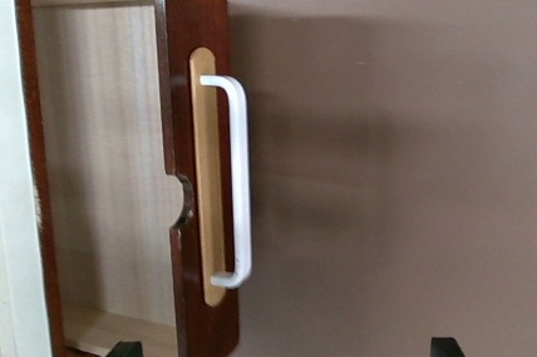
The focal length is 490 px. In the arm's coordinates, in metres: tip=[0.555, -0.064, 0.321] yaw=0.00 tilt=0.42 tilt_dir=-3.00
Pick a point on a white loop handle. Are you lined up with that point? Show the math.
White loop handle: at (237, 182)
Going straight down, the gripper lands at: (445, 153)
Error right in the picture: about -0.132 m
Error up in the picture: about -0.005 m
Picture right, in the arm's axes = (cos(yaw), sin(yaw)) = (cos(0.00), sin(0.00)) = (1.000, 0.000)
Picture up, in the arm's axes = (-sin(yaw), cos(yaw)) = (0.000, 1.000)
Move = error right * picture right + error up * picture up = -0.132 * (1.000, 0.000) + (-0.005) * (0.000, 1.000) = (-0.132, -0.005) m
New position = tip + move = (0.555, -0.064) + (-0.132, -0.005) = (0.423, -0.069) m
Distance to move = sqrt((-0.132)^2 + (-0.005)^2) = 0.132 m
Lined up (within 0.02 m)? 0.132 >= 0.02, so no
